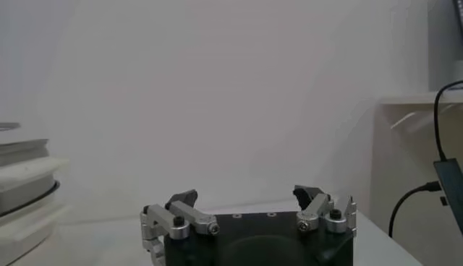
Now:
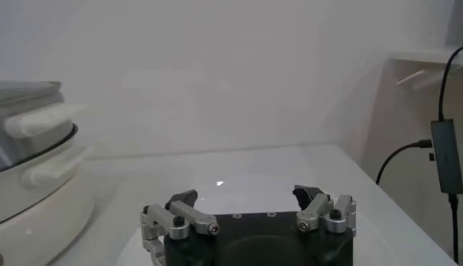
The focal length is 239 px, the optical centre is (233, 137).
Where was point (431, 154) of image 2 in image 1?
[442, 198]
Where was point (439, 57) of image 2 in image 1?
[426, 98]
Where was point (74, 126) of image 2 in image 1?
[56, 182]
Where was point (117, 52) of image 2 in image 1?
[112, 110]
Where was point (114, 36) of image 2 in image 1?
[110, 96]
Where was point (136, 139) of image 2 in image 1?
[127, 198]
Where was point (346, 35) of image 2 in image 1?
[332, 85]
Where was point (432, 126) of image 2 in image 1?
[436, 166]
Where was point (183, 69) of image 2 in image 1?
[176, 123]
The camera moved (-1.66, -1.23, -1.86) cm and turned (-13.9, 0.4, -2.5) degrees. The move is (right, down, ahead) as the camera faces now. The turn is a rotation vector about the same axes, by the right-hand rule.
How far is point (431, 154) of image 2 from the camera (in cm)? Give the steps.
In image 1: (442, 198)
Lens distortion: small
With the camera's turn undone = (442, 198) rotated by (13.9, -0.4, 2.5) degrees = (430, 147)
Disparity in y = 147 - 154 = -7 px, too small to triangulate
Depth ≈ 39.2 cm
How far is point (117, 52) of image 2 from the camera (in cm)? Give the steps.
In image 1: (112, 110)
Lens distortion: small
With the camera's turn undone = (112, 110) rotated by (13.9, -0.4, 2.5) degrees = (105, 42)
Disparity in x = 105 - 117 = -12 px
Pixels from centre = 105 - 233 = -128 px
Depth = (focal length · move right - pixels from centre · move ahead) / disparity = (239 · (-1.66) - (-128) · (-1.86)) / (-12) = (-396.74 - 238.08) / (-12) = -634.82 / (-12) = 52.9 cm
